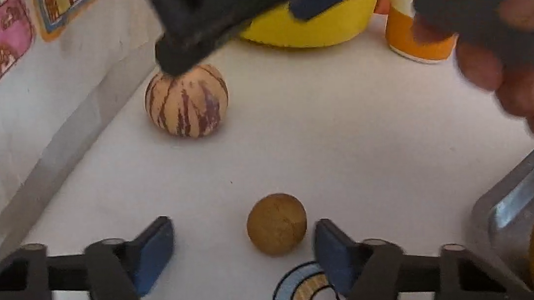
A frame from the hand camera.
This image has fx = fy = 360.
Operator: For a two-finger grasp, how wide is the small round brown fruit near [277, 219]?
Robot: Measured across, the small round brown fruit near [277, 219] comes to 1.1 inches.
Operator: Which sits in front relative to the camera, the small round brown fruit near [277, 219] or the yellow bowl near [339, 24]?
Robot: Measured from the camera, the closer of the small round brown fruit near [277, 219] and the yellow bowl near [339, 24] is the small round brown fruit.
Operator: I need the actual distance from the yellow bowl near [339, 24] to the small round brown fruit near [277, 219], not the on-screen one.
Robot: A straight line from the yellow bowl near [339, 24] to the small round brown fruit near [277, 219] would be 8.4 inches long.
